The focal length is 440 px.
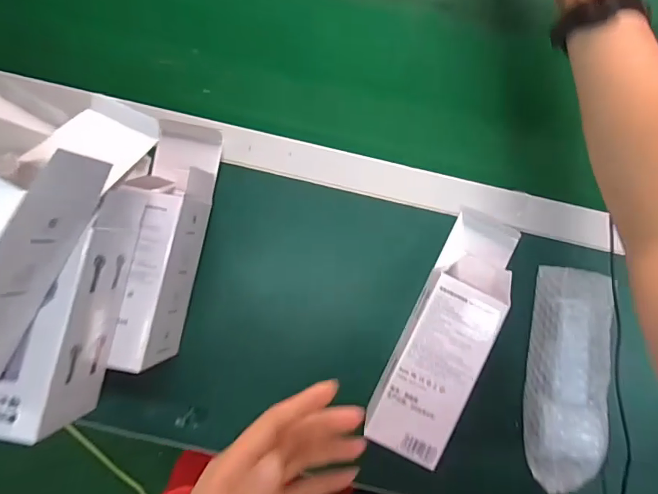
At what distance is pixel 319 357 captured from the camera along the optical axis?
62.8 centimetres

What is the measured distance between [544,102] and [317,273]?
38.1cm

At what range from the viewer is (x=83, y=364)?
41.4cm

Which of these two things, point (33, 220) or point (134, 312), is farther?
point (134, 312)

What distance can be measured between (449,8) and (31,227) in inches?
20.03

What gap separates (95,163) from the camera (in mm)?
352

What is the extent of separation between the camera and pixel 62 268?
1.236 ft

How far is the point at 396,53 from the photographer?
59.0cm

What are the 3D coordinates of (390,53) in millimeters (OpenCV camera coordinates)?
(88, -269, 593)

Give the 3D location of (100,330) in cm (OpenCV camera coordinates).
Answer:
(-18.8, 6.9, 42.8)

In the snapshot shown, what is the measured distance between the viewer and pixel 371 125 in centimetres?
64.0

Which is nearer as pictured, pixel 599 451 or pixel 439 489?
pixel 599 451

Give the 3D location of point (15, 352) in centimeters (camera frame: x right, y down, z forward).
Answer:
(-22.2, 7.4, 37.7)

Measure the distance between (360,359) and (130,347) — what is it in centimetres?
29.4

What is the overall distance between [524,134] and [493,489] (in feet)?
1.481

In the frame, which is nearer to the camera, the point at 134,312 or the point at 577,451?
the point at 577,451

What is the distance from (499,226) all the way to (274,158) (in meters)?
0.259

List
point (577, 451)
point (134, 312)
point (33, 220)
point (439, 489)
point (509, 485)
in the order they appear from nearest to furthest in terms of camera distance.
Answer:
point (33, 220) < point (577, 451) < point (134, 312) < point (509, 485) < point (439, 489)

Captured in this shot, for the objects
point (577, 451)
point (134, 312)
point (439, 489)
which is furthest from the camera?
point (439, 489)

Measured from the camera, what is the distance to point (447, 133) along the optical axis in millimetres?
602

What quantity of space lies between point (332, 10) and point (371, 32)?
58 mm

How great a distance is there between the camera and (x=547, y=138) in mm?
529

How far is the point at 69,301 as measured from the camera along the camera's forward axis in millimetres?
377
